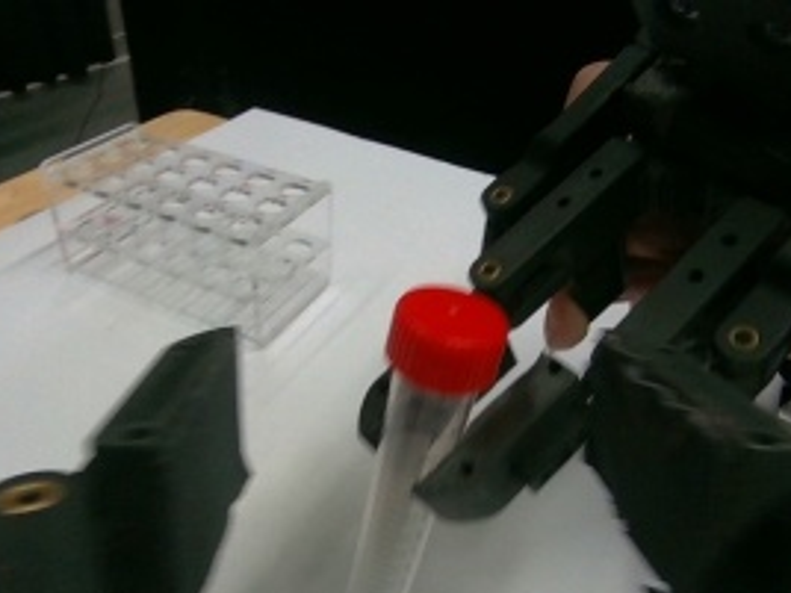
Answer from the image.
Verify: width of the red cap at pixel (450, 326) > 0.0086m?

Yes.

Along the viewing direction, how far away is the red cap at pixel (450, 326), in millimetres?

111

